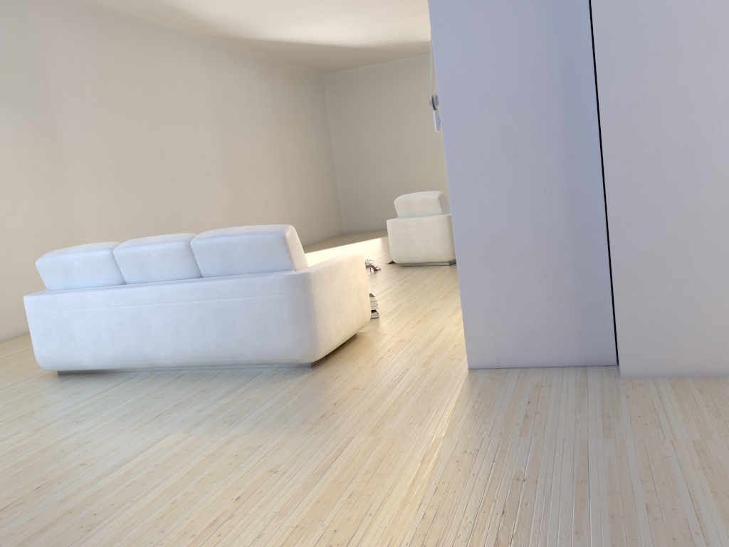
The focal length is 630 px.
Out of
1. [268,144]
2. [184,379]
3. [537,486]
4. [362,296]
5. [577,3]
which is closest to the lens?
[537,486]

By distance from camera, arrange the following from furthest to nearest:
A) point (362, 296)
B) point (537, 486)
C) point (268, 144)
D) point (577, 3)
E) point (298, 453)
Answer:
point (268, 144), point (362, 296), point (577, 3), point (298, 453), point (537, 486)

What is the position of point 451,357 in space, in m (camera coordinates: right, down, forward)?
(0.49, 0.47, 3.51)

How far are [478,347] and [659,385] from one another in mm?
864

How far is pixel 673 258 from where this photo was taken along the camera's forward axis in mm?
2679

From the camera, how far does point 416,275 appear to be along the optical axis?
266 inches

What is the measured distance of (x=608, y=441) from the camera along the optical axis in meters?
2.23

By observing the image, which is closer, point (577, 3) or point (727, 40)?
point (727, 40)

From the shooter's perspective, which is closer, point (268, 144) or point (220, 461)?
point (220, 461)

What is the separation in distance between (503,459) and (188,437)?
4.60ft

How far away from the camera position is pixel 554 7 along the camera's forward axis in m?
2.84

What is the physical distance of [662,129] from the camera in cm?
261

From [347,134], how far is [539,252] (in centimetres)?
1153

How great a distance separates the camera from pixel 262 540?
187 cm

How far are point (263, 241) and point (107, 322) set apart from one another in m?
1.20

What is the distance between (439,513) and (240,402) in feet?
5.09

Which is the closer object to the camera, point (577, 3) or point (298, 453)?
point (298, 453)

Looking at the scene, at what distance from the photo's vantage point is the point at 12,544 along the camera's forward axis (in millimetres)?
2041

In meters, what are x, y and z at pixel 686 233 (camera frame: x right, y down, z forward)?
(1.35, -0.17, 2.65)

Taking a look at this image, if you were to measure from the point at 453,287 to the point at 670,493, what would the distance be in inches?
154

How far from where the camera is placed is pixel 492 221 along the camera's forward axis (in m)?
3.09

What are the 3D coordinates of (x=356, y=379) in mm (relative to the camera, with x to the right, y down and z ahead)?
(-43, 560, 3324)

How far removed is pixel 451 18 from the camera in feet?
9.82
